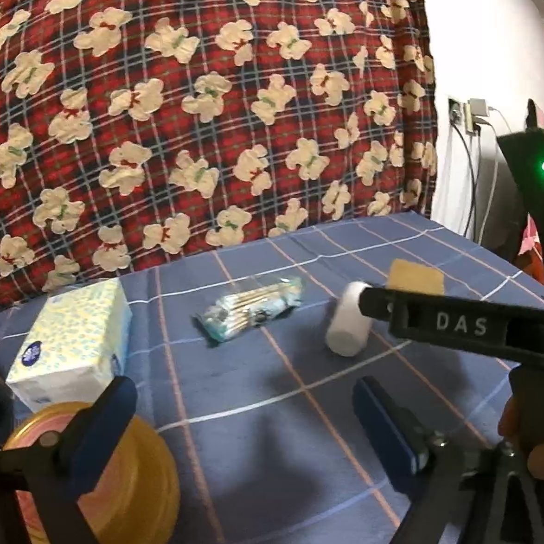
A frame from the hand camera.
Input: Compared with the orange round lidded tub at [140, 490], is the swab pack at [252, 310] further right or left in the photo?
Output: right
Input: To get to the roll in this view, which way must the tissue pack at [73, 343] slide, left or right?
Output: right
Input: Is the orange round lidded tub at [140, 490] farther from the camera or closer to it than the roll?
Output: closer
Input: Would you say the swab pack at [252, 310] is narrower than 1.9 centimetres?
Output: no
Input: Does moving the orange round lidded tub at [140, 490] to where the swab pack at [252, 310] is mean moving it farther from the camera or closer to the camera?
Output: farther
Input: If someone dragged the tissue pack at [73, 343] to the orange round lidded tub at [140, 490], would that drag bring the object closer to the camera or farther from it?
Output: closer
